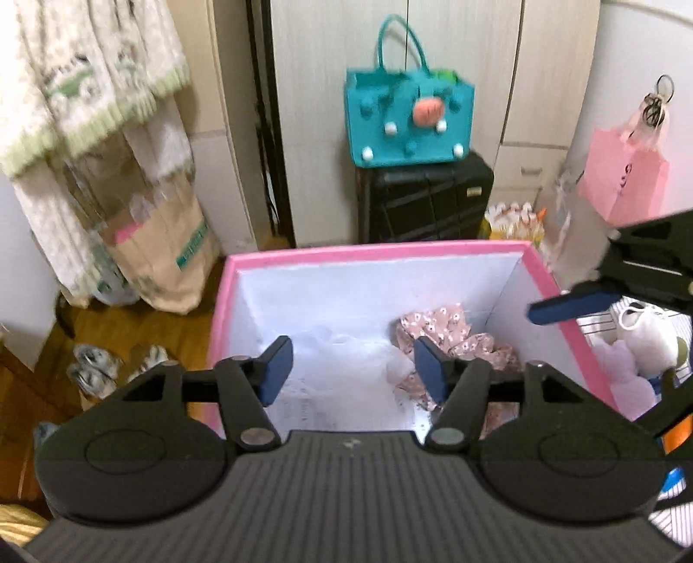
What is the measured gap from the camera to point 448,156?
0.749m

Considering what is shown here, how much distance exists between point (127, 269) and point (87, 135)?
42.5cm

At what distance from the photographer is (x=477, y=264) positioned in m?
0.213

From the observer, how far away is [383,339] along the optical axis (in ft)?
0.822

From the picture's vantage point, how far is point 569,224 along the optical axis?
39.71 inches

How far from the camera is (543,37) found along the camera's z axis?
0.667 metres

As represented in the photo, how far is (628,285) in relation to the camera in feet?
0.364

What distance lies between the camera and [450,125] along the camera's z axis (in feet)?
2.256

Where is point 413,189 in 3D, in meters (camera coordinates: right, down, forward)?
(0.154, -0.190, 0.760)

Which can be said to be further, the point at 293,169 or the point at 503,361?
the point at 293,169

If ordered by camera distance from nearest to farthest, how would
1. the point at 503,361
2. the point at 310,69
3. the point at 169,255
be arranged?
the point at 503,361 → the point at 310,69 → the point at 169,255

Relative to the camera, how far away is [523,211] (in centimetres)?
111.3

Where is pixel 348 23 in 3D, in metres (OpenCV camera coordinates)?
(-0.004, -0.608, 0.636)

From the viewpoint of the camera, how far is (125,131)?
2.227 ft

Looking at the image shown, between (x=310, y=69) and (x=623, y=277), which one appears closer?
(x=623, y=277)

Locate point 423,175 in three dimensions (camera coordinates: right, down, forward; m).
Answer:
(0.176, -0.224, 0.747)

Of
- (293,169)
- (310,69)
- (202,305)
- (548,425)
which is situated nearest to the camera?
(548,425)

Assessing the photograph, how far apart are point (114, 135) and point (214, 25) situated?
0.462 m

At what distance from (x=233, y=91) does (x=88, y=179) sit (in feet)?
2.035

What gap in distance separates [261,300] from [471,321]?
172 millimetres

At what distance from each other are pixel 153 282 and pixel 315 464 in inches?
36.30

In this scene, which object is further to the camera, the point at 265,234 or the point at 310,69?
the point at 265,234

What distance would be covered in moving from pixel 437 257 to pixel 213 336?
5.67 inches
